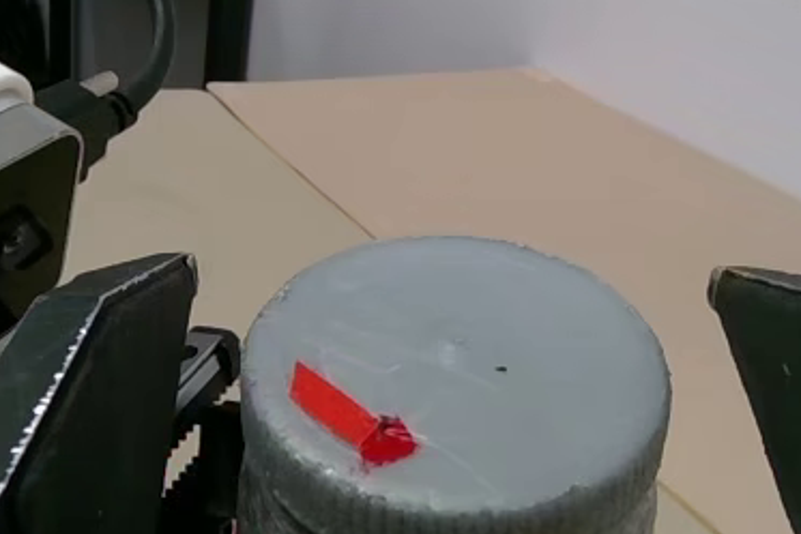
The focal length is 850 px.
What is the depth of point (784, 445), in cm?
8.6
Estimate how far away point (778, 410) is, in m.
0.09
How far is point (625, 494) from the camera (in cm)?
8.2
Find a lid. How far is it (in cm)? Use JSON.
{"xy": [456, 406], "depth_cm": 7.8}
